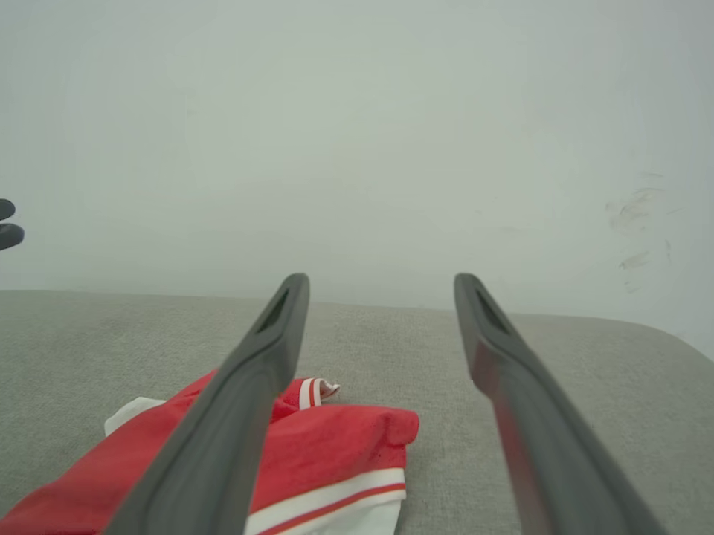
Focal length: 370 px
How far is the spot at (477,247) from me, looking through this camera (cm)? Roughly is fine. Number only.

61

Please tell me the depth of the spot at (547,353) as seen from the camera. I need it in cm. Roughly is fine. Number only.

38

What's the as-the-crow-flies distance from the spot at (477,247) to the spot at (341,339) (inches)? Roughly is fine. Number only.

13

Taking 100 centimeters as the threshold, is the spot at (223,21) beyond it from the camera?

no

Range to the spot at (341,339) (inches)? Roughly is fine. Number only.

16

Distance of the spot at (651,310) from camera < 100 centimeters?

yes

